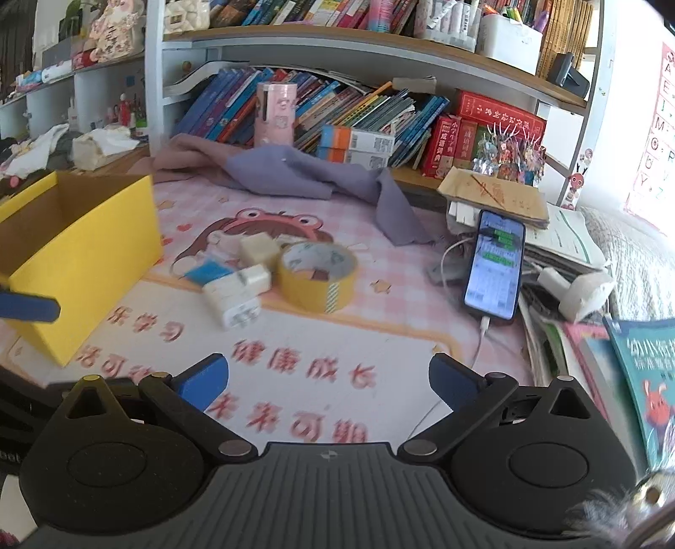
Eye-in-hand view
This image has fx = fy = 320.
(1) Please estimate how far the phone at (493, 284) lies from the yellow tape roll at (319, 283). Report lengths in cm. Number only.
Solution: 22.3
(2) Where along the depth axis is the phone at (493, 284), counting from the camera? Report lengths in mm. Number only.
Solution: 363
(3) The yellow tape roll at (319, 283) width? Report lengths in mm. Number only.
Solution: 85
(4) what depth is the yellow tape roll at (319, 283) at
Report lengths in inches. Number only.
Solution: 12.7
